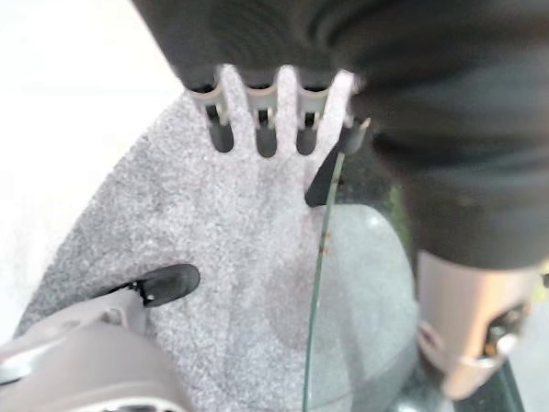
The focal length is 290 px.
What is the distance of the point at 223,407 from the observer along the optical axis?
22.04 inches

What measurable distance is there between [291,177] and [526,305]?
669 millimetres

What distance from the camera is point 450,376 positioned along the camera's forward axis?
12.5 cm

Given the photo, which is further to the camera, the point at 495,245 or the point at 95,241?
the point at 95,241

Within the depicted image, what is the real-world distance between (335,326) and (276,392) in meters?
0.432

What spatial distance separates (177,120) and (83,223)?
0.994ft

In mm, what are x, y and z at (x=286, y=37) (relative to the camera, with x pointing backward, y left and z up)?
(-74, -3, 42)

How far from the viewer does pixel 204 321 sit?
1.948ft

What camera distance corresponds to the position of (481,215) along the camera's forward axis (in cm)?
6.0

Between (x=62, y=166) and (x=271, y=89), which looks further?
(x=62, y=166)

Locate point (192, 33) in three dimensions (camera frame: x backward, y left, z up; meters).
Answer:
(-0.081, 0.022, 0.046)

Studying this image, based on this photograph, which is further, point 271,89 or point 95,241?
point 95,241

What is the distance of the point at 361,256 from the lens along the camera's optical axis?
0.308 meters

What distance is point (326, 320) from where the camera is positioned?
28.0 centimetres

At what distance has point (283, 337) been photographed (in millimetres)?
635

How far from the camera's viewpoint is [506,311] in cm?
9.3

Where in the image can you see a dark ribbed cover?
(443,124)

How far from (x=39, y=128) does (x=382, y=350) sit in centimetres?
74.6
